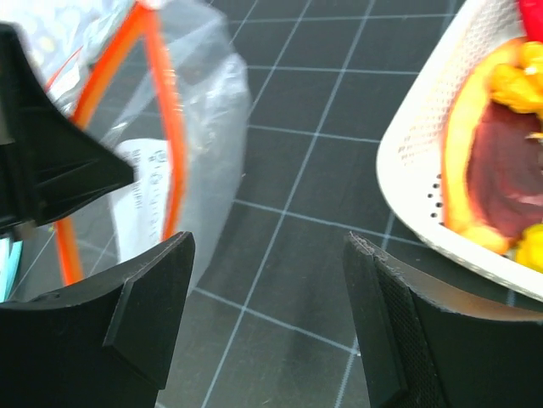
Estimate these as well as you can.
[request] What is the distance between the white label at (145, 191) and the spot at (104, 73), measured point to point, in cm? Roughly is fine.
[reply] 10 centimeters.
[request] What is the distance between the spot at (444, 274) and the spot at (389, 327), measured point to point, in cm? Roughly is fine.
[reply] 22 centimeters.
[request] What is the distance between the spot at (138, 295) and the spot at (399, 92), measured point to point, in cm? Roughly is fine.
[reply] 39 centimeters.
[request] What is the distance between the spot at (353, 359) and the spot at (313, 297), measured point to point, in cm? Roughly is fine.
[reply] 6 centimeters.
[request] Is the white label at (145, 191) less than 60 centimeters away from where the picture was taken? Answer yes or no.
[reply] Yes.
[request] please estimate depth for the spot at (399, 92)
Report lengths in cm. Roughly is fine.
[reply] 39 centimeters.
